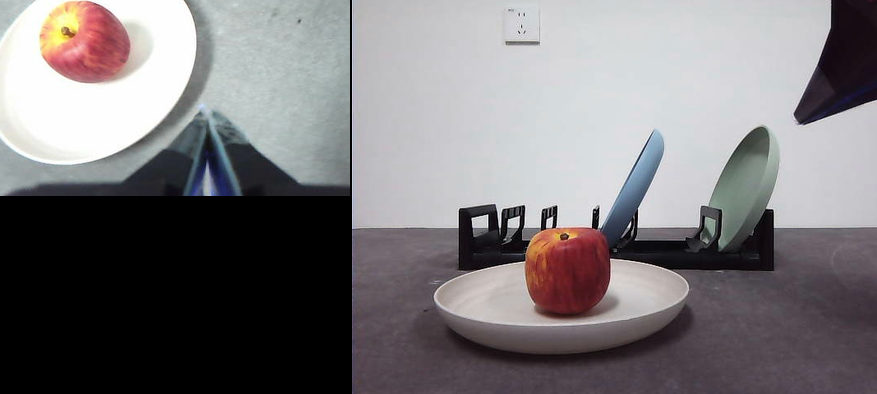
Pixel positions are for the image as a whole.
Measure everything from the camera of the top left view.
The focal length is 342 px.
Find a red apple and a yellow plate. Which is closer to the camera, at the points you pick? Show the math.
Red apple: at (85, 41), depth ≈ 27.8 cm
Yellow plate: at (142, 91), depth ≈ 31.7 cm
Comparison: 27.8 < 31.7
Closer: red apple
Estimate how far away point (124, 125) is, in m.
0.301
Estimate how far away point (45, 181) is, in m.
0.293
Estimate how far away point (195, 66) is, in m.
0.326
